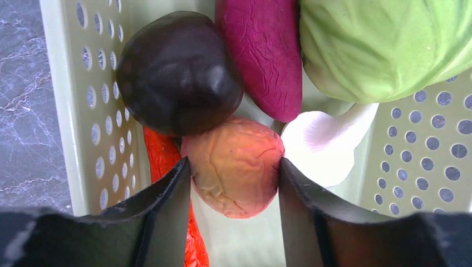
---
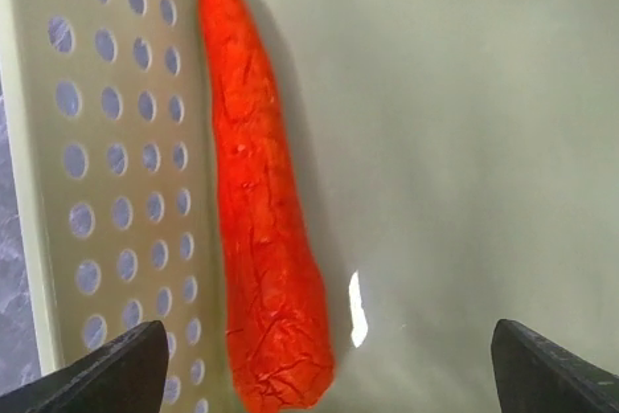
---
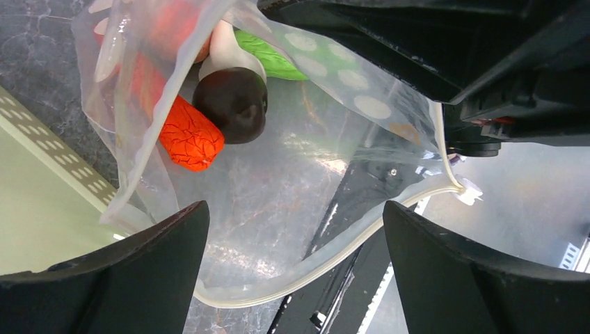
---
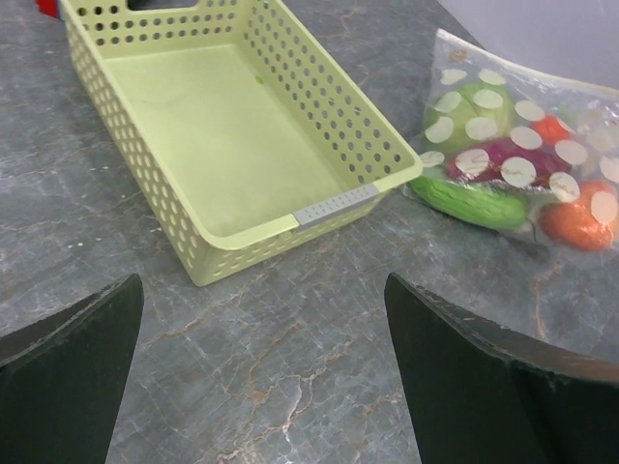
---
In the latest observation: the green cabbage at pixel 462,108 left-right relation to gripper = right
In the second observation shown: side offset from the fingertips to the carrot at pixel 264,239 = left 20 mm
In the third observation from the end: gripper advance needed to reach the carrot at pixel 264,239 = 36 mm
